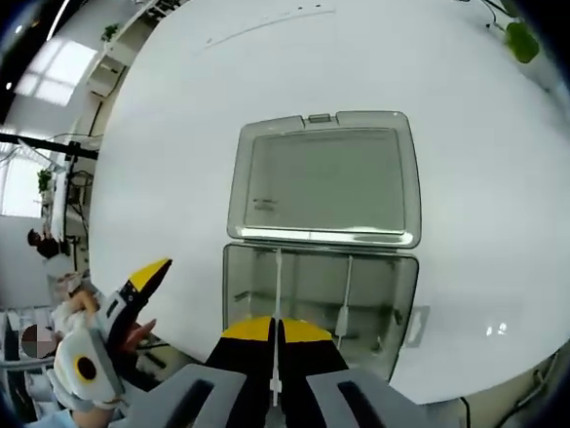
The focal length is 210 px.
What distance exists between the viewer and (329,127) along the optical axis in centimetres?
17.3

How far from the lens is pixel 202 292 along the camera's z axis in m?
0.237

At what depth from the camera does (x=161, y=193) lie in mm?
282

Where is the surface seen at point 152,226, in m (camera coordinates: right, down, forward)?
(-0.215, 0.018, 0.285)

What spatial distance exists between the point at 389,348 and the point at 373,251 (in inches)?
4.51

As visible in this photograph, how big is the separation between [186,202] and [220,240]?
80 millimetres

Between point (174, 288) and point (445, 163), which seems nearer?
point (445, 163)

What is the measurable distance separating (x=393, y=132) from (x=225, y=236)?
20.5 centimetres

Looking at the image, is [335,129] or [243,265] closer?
[335,129]

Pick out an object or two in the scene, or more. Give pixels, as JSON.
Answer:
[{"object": "divider", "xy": [278, 281]}, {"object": "box", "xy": [404, 291]}]

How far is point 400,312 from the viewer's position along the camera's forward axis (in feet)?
0.444

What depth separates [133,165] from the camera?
331mm

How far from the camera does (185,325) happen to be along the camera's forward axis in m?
0.245

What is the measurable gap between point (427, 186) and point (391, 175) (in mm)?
48

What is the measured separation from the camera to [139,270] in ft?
0.520

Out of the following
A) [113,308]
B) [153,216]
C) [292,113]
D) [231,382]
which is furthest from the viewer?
[153,216]

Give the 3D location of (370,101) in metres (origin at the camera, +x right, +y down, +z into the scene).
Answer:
(0.093, -0.121, 0.184)

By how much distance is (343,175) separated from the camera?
166mm
